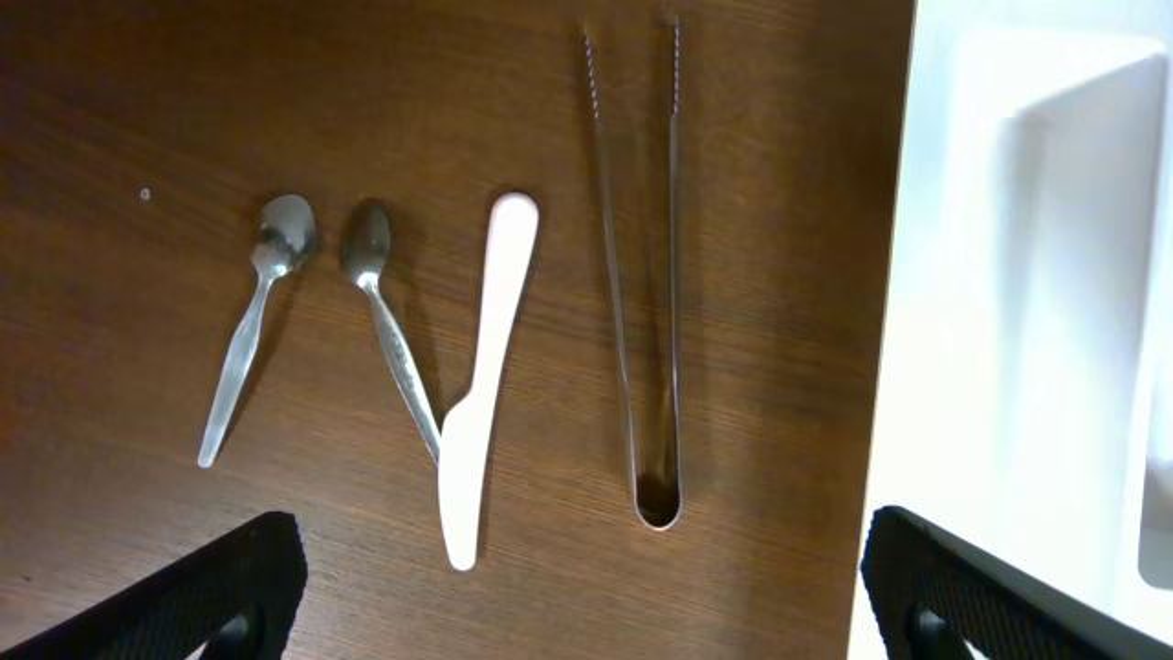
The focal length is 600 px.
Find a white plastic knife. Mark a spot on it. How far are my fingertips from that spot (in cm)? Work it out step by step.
Where the fingertips would meet: pixel (582, 542), depth ≈ 9.5 cm
White plastic knife: pixel (466, 431), depth ≈ 27.7 cm
Ahead = object depth − fingertip depth = 27.7 − 9.5 = 18.2 cm
Right of the fingertips ≈ -5.6 cm
Down from the fingertips ≈ 1.3 cm
Distance = √(ahead² + right² + down²) = √(18.2² + (-5.6)² + 1.3²) = 19.1 cm
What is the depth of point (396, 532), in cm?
27.9
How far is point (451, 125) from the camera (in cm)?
28.4
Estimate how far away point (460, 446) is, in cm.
27.7
